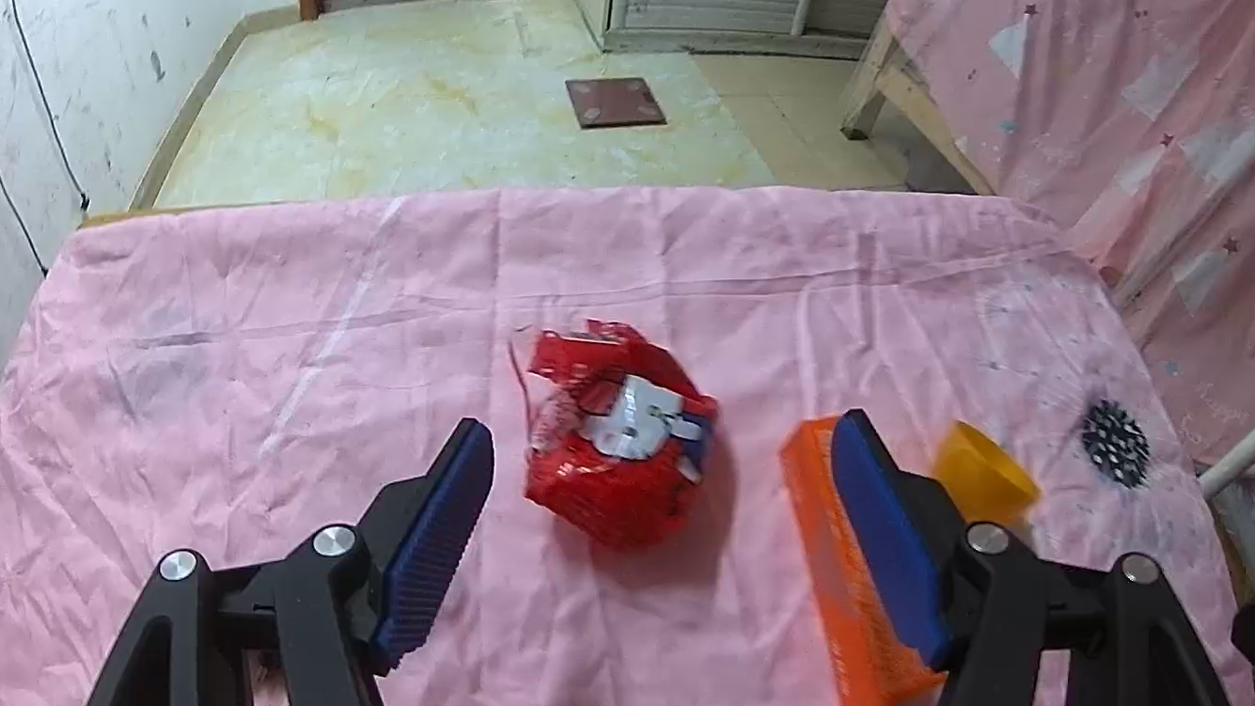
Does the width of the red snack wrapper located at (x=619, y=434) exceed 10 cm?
Nope.
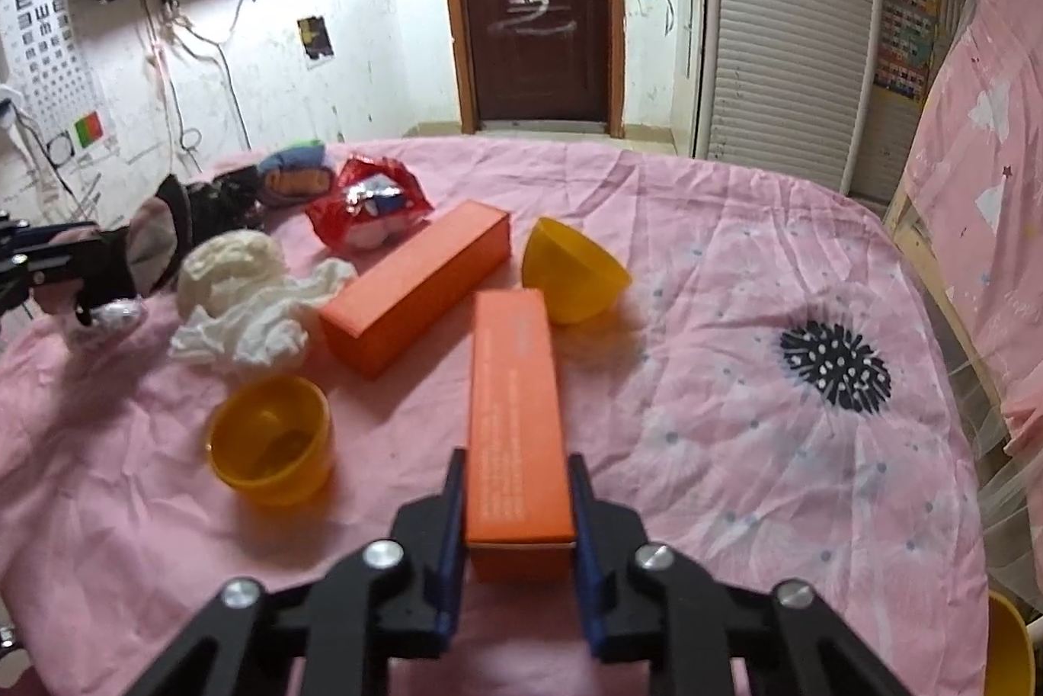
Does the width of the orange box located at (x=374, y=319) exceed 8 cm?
Nope.
